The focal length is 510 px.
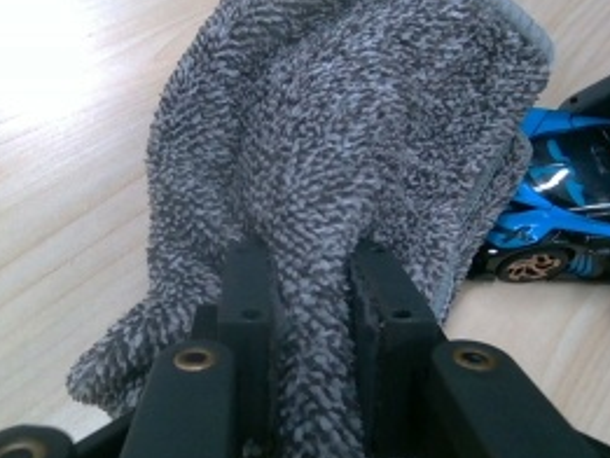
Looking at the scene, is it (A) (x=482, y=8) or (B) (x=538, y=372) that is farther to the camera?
(B) (x=538, y=372)

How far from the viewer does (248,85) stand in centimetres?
11.7

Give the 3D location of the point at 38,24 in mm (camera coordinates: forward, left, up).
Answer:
(215, 117, 90)

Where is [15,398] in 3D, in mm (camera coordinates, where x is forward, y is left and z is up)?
(129, 79, -46)

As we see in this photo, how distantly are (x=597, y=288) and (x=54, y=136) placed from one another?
0.675ft

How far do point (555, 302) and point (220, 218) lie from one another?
131mm

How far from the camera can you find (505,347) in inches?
6.67

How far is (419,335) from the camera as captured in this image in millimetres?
77

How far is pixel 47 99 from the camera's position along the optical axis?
0.192 meters

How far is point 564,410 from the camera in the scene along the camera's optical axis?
16.1 centimetres

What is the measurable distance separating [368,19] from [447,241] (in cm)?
5.4

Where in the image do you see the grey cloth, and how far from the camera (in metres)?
(347, 118), 0.107 metres

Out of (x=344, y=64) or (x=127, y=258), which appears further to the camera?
(x=127, y=258)

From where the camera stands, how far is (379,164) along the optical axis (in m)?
0.109

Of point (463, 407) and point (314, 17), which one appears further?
point (314, 17)

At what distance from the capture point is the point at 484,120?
131 mm

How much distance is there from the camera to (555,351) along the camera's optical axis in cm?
17.2

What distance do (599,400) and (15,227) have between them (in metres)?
0.195
